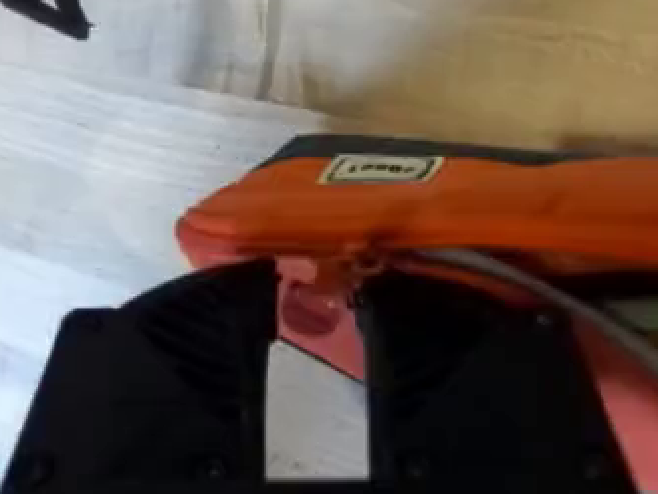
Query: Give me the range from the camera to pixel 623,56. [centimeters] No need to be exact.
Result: 25
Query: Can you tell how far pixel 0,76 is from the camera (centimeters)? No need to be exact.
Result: 35
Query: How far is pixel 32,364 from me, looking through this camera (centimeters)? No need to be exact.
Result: 35
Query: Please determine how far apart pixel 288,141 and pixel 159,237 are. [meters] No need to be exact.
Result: 0.07
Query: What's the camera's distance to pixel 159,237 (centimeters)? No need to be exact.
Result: 32
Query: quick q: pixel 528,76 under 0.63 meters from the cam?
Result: Yep
